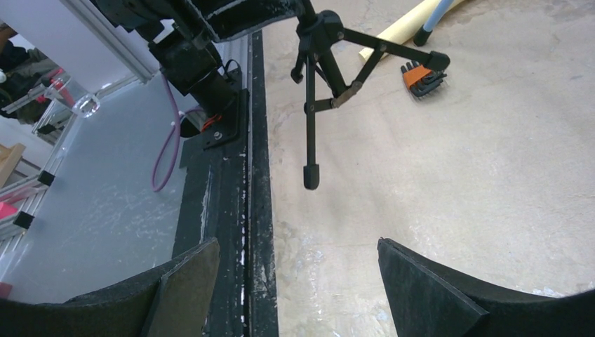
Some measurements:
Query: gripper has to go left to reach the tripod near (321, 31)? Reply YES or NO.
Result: NO
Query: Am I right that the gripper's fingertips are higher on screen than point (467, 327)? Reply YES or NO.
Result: YES
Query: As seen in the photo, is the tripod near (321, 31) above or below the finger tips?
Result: above
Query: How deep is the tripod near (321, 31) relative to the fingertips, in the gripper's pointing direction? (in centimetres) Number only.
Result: 16.3
